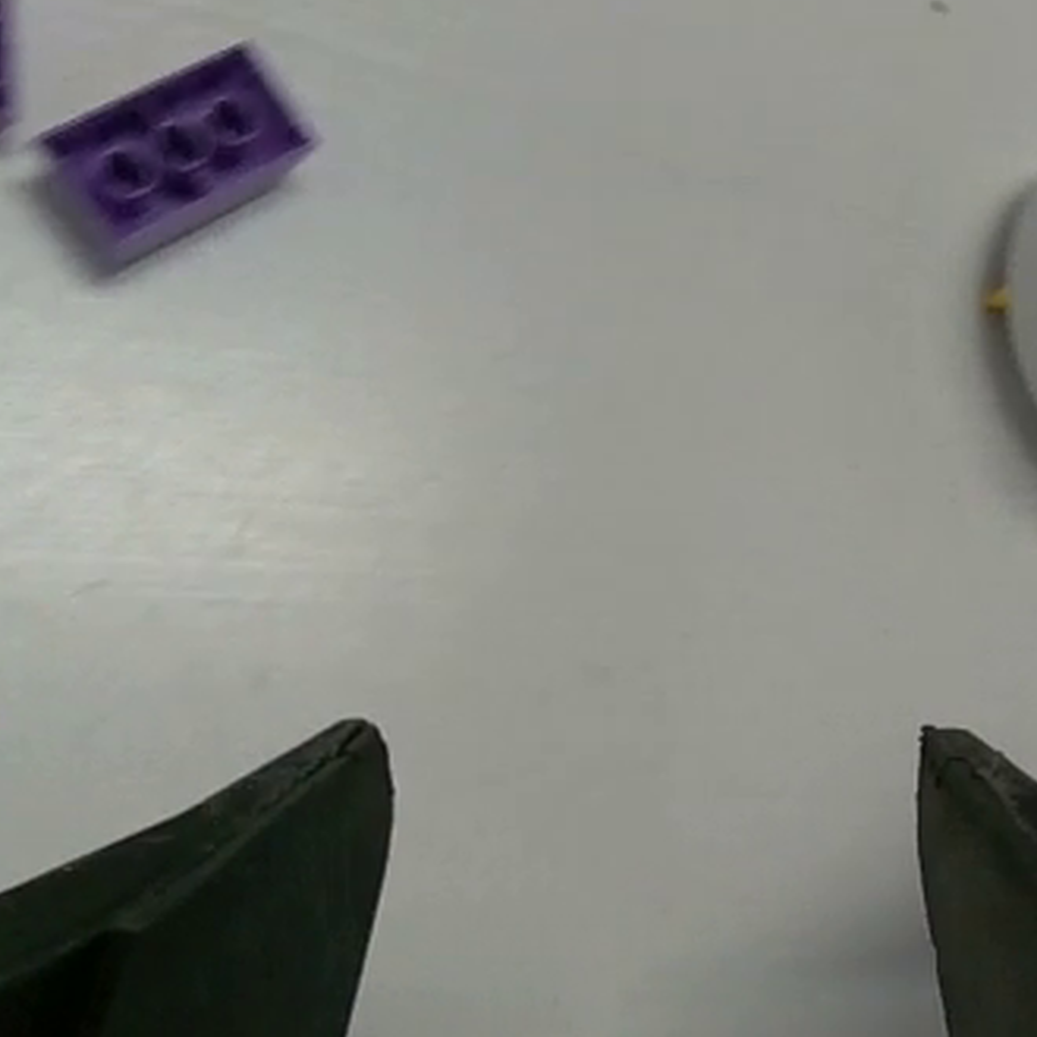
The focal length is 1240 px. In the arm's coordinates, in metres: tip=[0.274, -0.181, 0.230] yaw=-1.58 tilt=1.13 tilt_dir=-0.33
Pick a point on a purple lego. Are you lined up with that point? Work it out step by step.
Purple lego: at (161, 161)
Spot straight below the gripper: (229, 780)
Offset right in the picture ≈ -0.031 m
Offset up in the picture ≈ 0.156 m
Picture right, in the arm's axes = (cos(yaw), sin(yaw)) = (cos(-1.58), sin(-1.58)) = (-0.009, -1.000)
Picture up, in the arm's axes = (-sin(yaw), cos(yaw)) = (1.000, -0.009)
Move = offset right * picture right + offset up * picture up = -0.031 * (-0.009, -1.000) + 0.156 * (1.000, -0.009) = (0.156, 0.030) m
New position = tip + move = (0.274, -0.181) + (0.156, 0.030) = (0.430, -0.151) m
Length of the move = sqrt(0.156^2 + 0.030^2) = 0.159 m
Lined up (within 0.02 m)? 0.159 >= 0.02, so no
